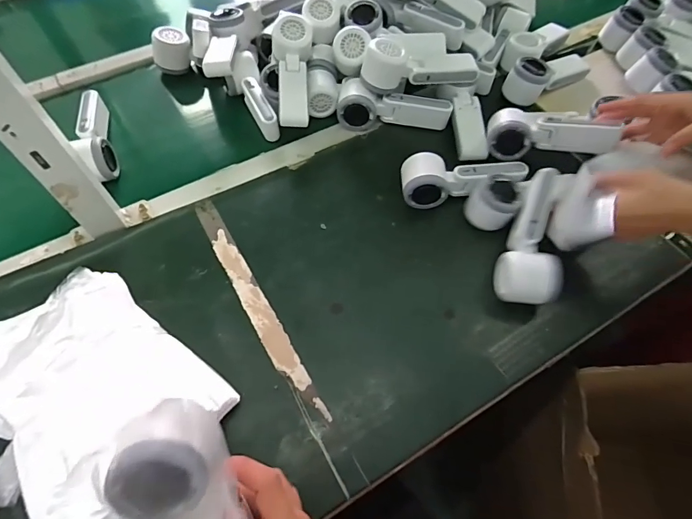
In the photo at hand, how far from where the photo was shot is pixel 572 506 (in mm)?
564

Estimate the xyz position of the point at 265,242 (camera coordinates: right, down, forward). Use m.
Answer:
(-0.103, -0.022, 0.536)

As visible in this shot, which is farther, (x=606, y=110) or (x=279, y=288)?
(x=606, y=110)

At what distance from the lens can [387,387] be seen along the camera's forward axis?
1.474ft

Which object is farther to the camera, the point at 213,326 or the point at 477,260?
the point at 477,260

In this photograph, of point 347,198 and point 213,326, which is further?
point 347,198

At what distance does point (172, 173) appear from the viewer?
658 millimetres

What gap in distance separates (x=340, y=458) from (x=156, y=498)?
19.8 cm

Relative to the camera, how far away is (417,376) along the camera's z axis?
1.504 feet

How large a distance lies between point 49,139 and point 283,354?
319 mm

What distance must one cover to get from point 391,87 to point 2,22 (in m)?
0.86

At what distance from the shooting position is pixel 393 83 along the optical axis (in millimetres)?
599

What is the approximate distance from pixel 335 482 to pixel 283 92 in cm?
49.7

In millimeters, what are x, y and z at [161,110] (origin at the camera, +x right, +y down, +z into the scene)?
(-311, -251, 707)

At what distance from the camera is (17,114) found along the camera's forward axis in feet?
1.24

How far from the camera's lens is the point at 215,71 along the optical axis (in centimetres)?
59.1

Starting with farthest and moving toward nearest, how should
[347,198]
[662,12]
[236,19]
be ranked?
1. [662,12]
2. [236,19]
3. [347,198]

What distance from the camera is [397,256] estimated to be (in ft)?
1.74

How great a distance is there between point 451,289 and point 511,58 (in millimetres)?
413

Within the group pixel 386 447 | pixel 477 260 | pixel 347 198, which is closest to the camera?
pixel 386 447

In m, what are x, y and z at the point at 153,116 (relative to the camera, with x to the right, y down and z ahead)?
(-0.321, -0.238, 0.697)

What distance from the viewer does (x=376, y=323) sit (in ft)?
1.60

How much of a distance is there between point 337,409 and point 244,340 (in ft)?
0.42
